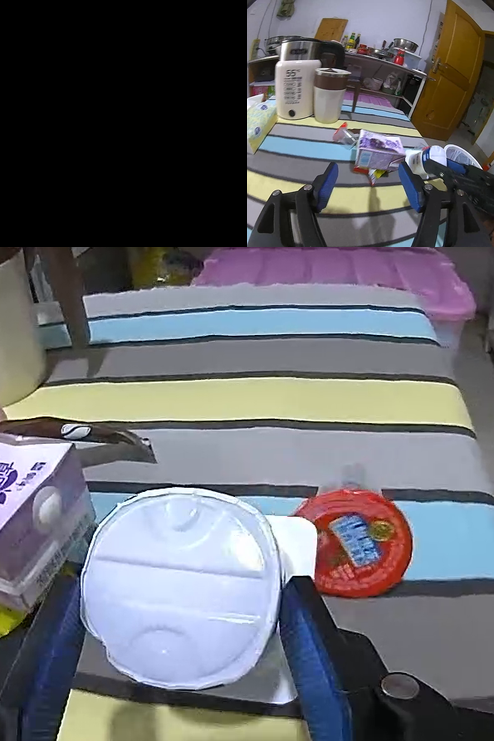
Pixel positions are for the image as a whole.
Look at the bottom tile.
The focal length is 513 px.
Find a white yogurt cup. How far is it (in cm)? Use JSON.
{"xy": [183, 594], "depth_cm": 10.8}
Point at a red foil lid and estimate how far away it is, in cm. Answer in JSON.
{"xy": [357, 540], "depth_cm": 17.2}
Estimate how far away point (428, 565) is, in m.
0.187
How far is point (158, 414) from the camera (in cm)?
29.8
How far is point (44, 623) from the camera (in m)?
0.097
